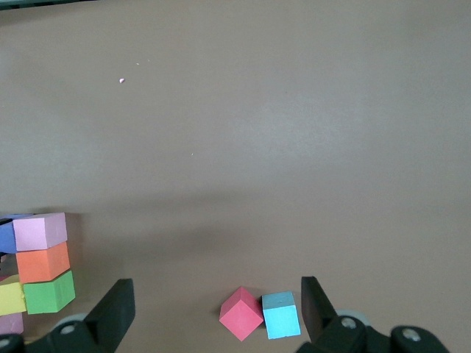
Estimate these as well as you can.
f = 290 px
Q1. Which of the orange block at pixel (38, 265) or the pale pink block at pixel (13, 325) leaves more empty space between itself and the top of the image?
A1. the pale pink block

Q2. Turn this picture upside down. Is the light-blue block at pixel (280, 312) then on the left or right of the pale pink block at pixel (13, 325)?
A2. left

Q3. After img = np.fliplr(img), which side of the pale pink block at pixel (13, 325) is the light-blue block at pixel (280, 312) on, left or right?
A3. left

